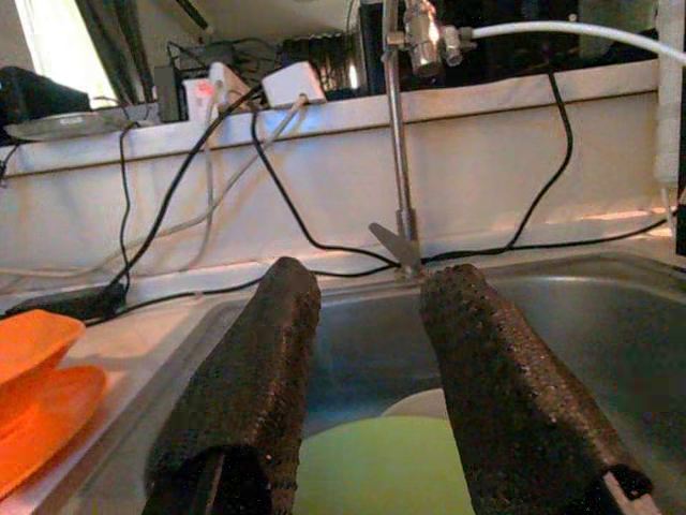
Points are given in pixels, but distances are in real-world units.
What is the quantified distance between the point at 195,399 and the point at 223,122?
1.813ft

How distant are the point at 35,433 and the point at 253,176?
1.264 feet

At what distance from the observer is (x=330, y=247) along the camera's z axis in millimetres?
552

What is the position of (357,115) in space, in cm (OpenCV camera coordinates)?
(2.1, -18.1, 57.0)

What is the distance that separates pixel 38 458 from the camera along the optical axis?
26.4 cm

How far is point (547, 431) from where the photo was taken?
5.9 cm

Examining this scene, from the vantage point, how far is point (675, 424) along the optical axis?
405 millimetres

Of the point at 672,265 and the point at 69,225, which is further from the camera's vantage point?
the point at 69,225

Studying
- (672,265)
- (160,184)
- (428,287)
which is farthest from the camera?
(160,184)

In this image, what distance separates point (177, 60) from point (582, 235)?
25.31 inches

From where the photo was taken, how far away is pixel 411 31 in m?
0.35

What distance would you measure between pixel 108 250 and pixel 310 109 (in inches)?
13.94

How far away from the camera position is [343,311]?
1.766 feet

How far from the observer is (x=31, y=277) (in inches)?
24.51

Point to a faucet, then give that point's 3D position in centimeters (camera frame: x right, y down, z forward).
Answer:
(400, 141), at (7.3, -13.7, 53.3)

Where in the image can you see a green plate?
(375, 466)

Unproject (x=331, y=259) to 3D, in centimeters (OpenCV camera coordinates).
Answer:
(-1.4, 1.1, 61.1)

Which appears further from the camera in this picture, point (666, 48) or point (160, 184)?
point (160, 184)

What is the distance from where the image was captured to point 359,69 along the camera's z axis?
2.223 feet
